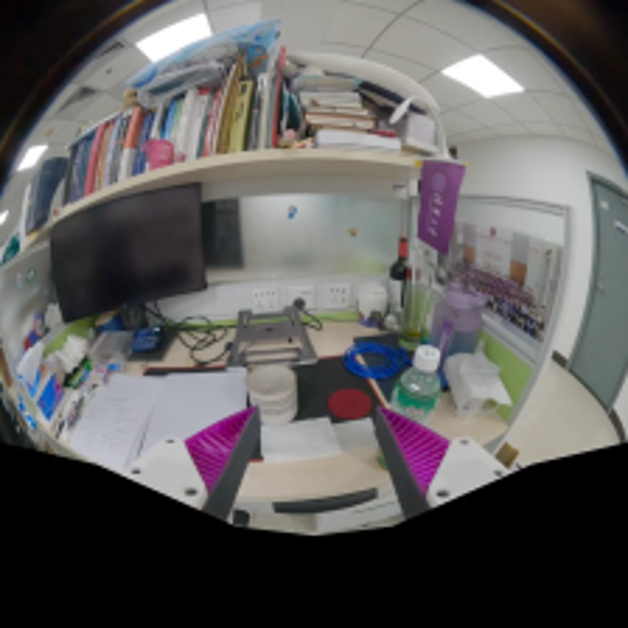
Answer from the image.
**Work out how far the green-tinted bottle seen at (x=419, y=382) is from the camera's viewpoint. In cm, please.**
Around 24.5 cm

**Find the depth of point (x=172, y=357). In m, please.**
Around 0.609 m

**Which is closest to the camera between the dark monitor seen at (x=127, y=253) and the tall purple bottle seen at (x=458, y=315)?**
The tall purple bottle

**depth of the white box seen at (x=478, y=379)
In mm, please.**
Around 350 mm

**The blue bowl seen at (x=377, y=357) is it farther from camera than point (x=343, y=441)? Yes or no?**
Yes

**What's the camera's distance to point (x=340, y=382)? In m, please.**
Around 0.529 m

